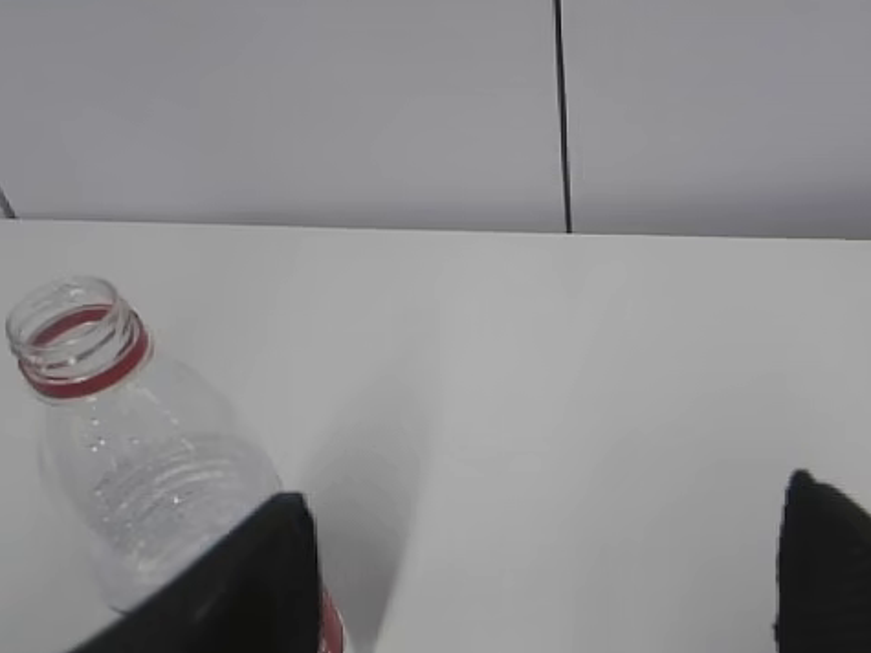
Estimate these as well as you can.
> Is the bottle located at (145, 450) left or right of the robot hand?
left
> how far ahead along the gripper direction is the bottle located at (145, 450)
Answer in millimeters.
127
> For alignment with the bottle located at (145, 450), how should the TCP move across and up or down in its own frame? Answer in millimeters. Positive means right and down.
-112, 59
